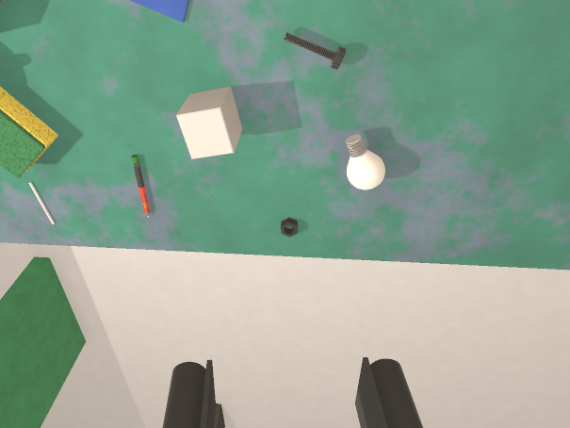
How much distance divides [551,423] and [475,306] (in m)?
0.917

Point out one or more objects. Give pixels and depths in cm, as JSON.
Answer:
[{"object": "nut", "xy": [287, 230], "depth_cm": 53.7}, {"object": "bulb", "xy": [363, 165], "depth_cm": 44.5}, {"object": "block", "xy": [210, 123], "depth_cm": 40.7}, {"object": "bolt", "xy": [319, 50], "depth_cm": 40.3}, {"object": "pencil", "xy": [140, 183], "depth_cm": 50.9}]

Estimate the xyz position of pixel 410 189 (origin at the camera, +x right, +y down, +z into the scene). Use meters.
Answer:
(0.136, -0.026, 0.496)

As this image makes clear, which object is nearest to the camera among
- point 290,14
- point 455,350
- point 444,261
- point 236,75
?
point 290,14

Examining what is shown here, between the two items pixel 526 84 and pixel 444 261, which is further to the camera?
pixel 444 261

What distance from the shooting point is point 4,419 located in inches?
61.07

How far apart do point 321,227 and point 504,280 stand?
1385 mm

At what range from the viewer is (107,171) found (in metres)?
0.511

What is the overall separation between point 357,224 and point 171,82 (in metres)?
0.261

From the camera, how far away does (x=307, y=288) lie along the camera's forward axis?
1786mm

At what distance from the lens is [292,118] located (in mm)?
456

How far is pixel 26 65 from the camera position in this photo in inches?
17.43

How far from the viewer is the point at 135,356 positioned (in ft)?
7.100

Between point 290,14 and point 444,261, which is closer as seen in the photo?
point 290,14

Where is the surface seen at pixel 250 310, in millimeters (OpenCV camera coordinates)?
(-150, 411, 1891)

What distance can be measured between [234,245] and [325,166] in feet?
0.529

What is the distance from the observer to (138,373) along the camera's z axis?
2249 mm

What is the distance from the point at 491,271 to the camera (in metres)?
1.657
